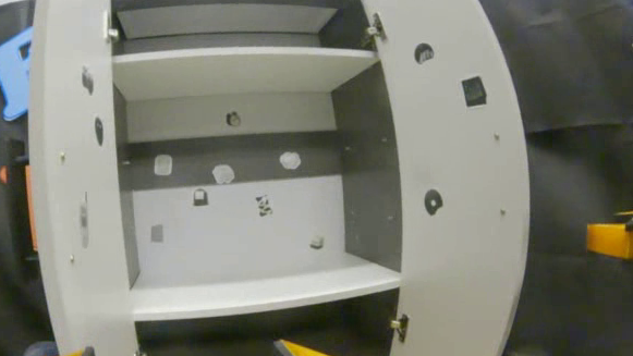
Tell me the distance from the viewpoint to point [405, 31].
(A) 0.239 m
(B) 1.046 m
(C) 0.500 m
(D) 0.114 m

(C)

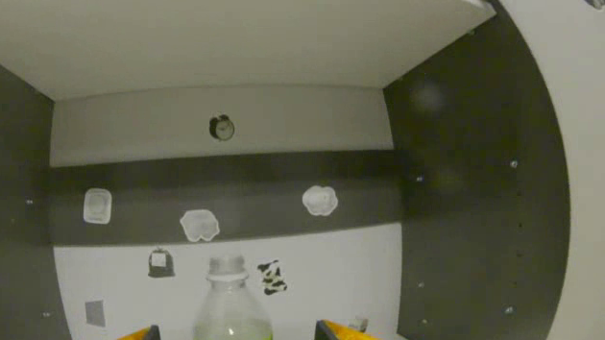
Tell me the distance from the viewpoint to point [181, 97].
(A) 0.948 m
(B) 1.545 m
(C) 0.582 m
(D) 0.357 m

(D)

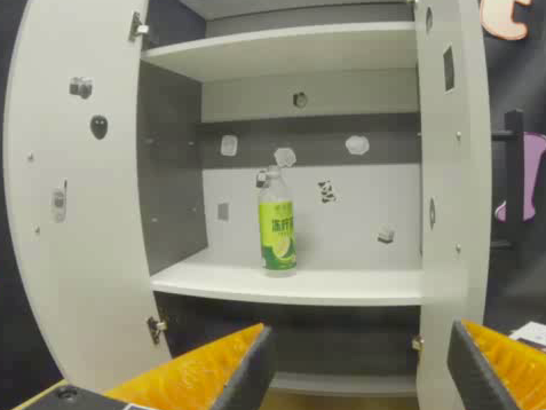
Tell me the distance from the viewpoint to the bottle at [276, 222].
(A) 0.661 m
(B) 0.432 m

(A)

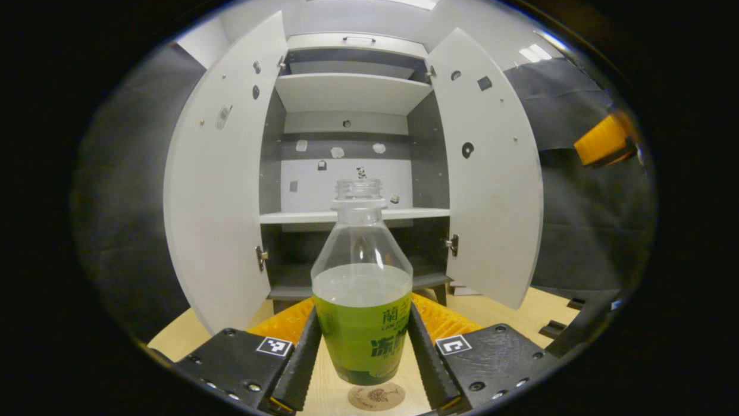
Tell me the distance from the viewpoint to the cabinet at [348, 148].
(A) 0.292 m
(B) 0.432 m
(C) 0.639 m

(C)

